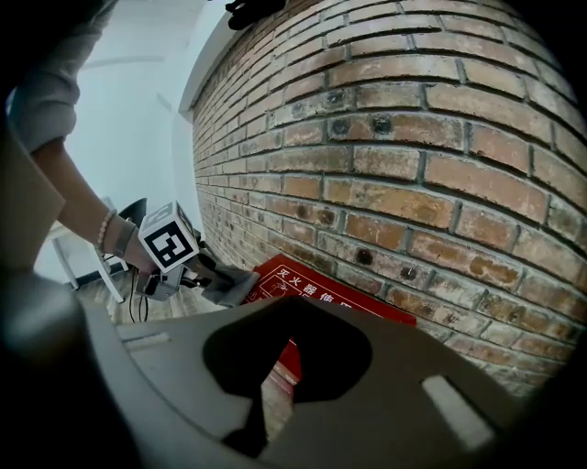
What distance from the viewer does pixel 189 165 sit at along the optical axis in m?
1.047

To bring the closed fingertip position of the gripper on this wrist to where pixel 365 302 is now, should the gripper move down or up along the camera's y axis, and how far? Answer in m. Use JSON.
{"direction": "down", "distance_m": 0.087}

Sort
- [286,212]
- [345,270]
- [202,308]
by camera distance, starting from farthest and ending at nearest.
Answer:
[202,308], [286,212], [345,270]

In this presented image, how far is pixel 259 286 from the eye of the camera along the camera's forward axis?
0.290 metres

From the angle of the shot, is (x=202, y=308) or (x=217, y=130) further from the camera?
(x=202, y=308)

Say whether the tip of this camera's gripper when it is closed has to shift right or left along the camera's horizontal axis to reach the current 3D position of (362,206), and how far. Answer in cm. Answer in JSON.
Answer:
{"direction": "right", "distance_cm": 13.3}

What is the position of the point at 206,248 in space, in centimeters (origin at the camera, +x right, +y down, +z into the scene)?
(-97.9, 19.9, 140.1)

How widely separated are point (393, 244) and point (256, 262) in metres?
0.531

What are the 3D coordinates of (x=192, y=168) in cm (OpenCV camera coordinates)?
(-96.2, -59.8, 107.0)

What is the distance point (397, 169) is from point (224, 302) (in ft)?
1.341

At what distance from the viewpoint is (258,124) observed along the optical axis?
1.185 feet

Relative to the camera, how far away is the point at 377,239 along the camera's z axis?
233 mm

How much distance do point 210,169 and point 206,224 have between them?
57.8 centimetres

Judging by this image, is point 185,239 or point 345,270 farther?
point 345,270

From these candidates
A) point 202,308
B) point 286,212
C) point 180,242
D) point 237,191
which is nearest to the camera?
point 180,242

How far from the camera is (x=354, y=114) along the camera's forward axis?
0.627 ft

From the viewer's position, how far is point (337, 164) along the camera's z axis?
0.804 feet

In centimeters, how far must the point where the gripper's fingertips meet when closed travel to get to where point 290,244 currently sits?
29.8

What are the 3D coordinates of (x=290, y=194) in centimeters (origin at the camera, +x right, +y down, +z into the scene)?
(-0.9, -9.4, 35.0)

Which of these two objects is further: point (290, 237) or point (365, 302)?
point (290, 237)

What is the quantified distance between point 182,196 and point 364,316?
1545 mm

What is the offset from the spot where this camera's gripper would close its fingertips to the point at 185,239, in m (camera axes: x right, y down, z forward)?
(-0.143, -0.041, 0.057)

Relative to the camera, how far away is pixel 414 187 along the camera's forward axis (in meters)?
0.169

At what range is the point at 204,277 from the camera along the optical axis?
0.692 feet

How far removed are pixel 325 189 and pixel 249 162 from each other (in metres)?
0.307

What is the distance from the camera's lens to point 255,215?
0.496m

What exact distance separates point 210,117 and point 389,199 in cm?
99.3
